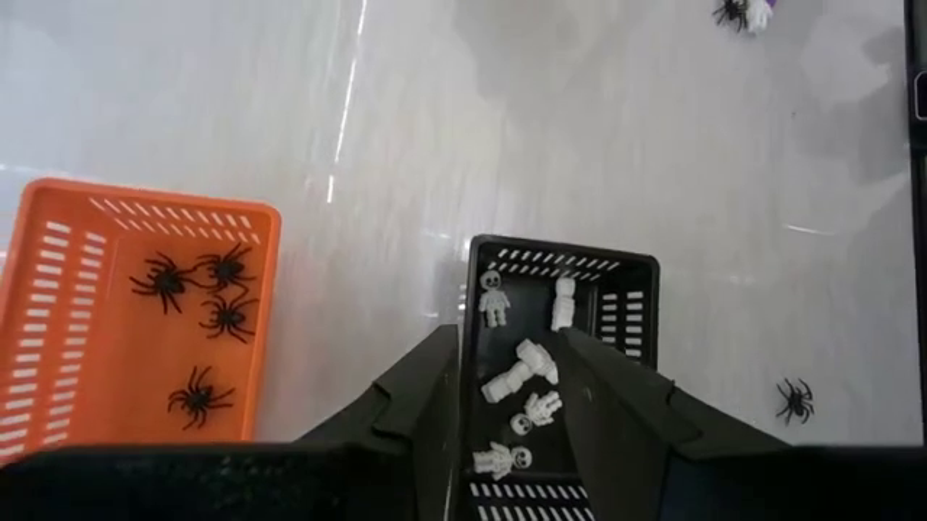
<question>If the orange tray at (102, 353) were knocked straight sideways toward the farther of the photo's left and right edges, which edge would it head for, left or right? Answer in JSON.</question>
<answer>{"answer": "right"}</answer>
<question>Would a gripper entering from the right border of the photo reach the spider at (194, 397) sooner than one entering from the left border? Answer in JSON.</question>
<answer>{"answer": "no"}</answer>
